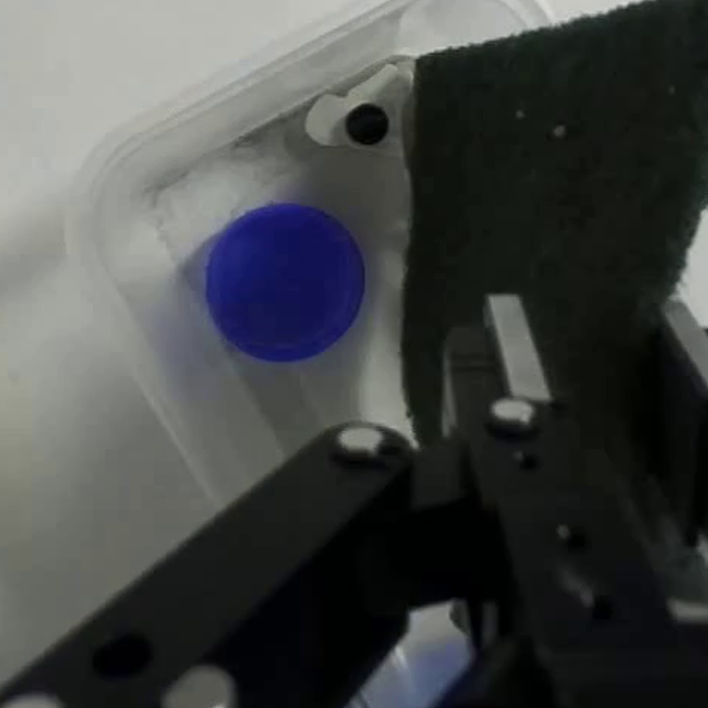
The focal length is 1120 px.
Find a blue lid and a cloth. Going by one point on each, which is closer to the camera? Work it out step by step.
Blue lid: at (288, 280), depth ≈ 26.9 cm
Cloth: at (565, 149), depth ≈ 17.0 cm
Compare the depths: 17.0 < 26.9
Closer to the camera: cloth
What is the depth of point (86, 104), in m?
0.26
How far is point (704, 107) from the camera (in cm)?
14.4
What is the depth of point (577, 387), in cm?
13.9
